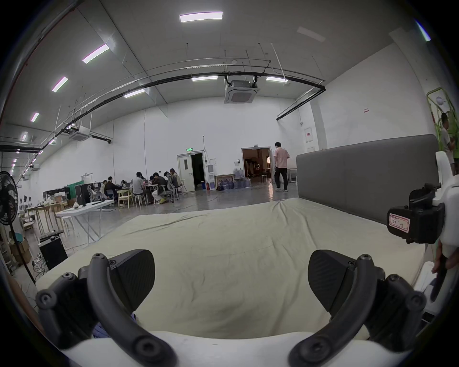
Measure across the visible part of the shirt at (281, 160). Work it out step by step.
True size ≈ 80.0 cm
Edges: (281, 147), (281, 168)
Apparent size = 168 - 147 = 21 px
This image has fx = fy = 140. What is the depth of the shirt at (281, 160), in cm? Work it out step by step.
Distance = focal length * true size / apparent size = 140 * 80.0 / 21 = 533.3 cm
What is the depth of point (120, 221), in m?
2.565
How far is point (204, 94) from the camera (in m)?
6.371
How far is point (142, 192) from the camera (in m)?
4.244
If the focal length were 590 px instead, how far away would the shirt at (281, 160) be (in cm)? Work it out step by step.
Distance = focal length * true size / apparent size = 590 * 80.0 / 21 = 2247.6 cm
